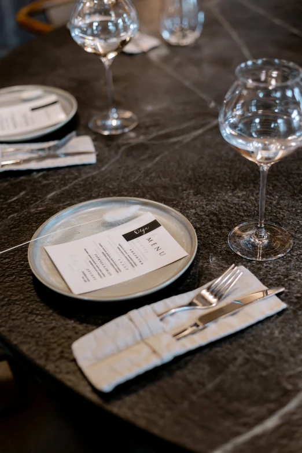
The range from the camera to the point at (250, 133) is 108.7 cm.
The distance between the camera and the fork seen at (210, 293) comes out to 102.5 cm.
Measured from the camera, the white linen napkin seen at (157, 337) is 95.8 cm away.
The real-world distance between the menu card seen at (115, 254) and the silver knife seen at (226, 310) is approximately 18.1 cm.
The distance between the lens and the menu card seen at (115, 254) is 109.2 cm.
